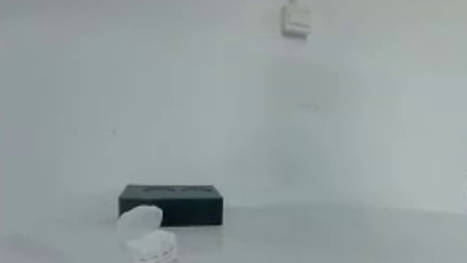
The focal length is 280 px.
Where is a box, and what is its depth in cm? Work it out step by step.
Pixel: (171, 203)
Edges: (118, 204), (221, 207)
Size in the image = √((221 − 118)² + (207 − 204)²) = 103 px
Actual size ≈ 23.6 cm
Depth = focal length × actual size ÷ size in the image = 280 × 23.6 ÷ 103 = 64.2 cm
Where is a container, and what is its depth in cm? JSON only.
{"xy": [152, 250], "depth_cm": 34.3}
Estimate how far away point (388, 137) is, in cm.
95.5
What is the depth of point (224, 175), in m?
0.804
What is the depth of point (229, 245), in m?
0.544
